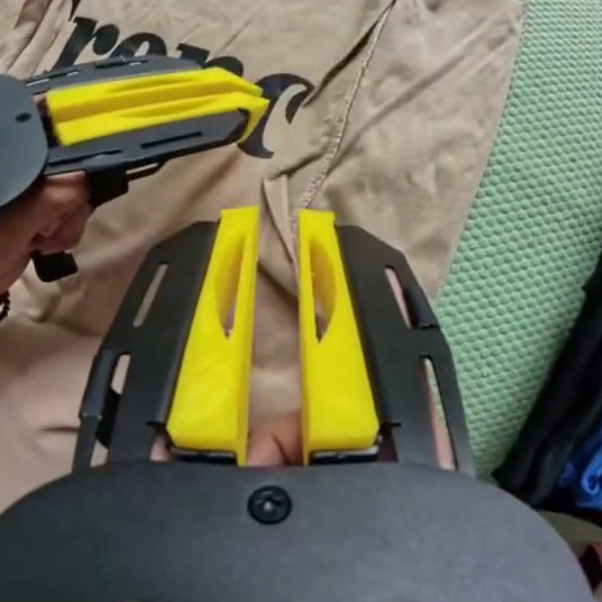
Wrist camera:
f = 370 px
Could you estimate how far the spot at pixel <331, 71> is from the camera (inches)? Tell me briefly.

Around 7.6 inches.

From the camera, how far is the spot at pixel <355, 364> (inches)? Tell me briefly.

3.1 inches.

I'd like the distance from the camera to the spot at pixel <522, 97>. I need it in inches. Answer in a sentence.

It's roughly 7.2 inches from the lens.

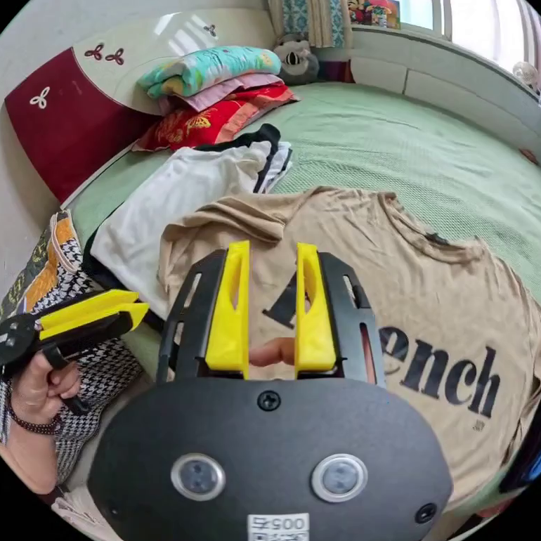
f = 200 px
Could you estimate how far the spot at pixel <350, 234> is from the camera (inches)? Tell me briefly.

Around 10.3 inches.

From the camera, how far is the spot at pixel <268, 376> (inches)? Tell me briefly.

7.9 inches.

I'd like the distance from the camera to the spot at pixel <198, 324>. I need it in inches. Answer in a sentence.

It's roughly 2.9 inches from the lens.

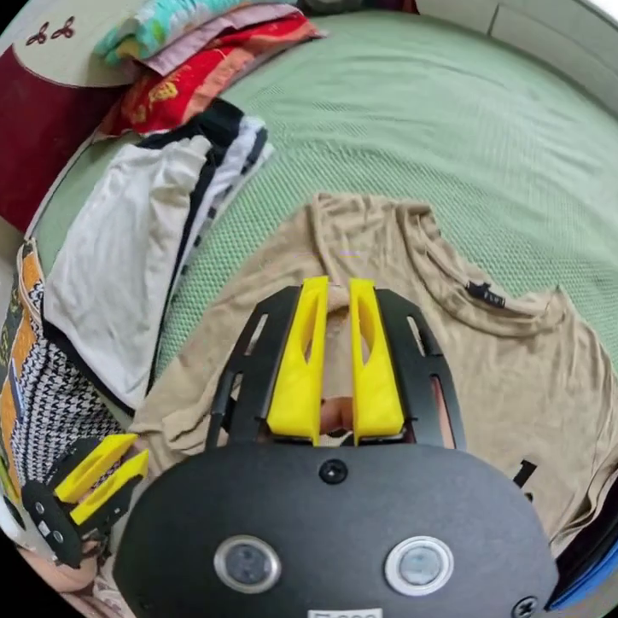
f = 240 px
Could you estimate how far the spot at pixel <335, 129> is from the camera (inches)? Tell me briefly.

Around 10.3 inches.

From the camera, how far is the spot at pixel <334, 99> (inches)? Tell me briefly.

11.4 inches.

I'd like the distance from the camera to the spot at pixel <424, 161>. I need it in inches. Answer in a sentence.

It's roughly 8.9 inches from the lens.

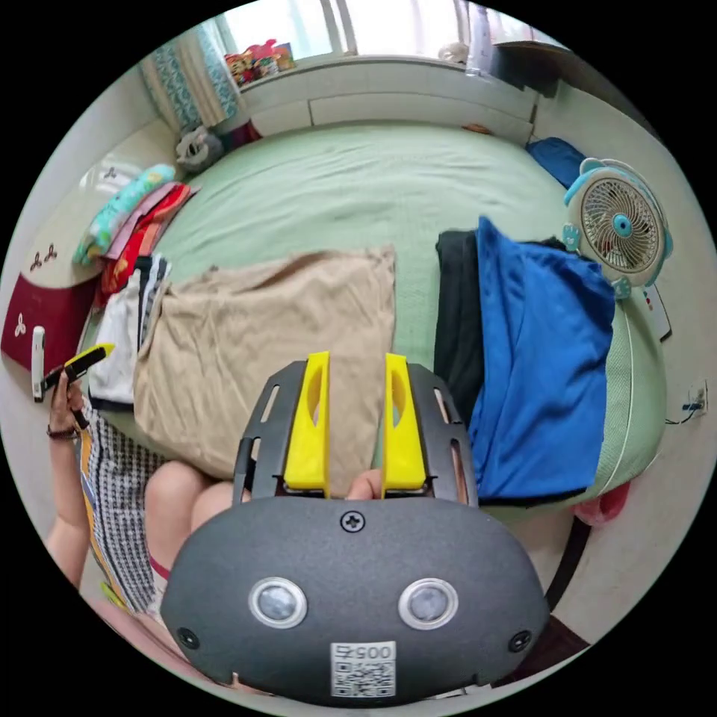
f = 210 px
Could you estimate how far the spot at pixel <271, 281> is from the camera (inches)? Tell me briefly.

Around 12.2 inches.

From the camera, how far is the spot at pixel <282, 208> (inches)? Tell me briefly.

14.7 inches.

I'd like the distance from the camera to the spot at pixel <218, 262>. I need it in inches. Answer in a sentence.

It's roughly 13.6 inches from the lens.

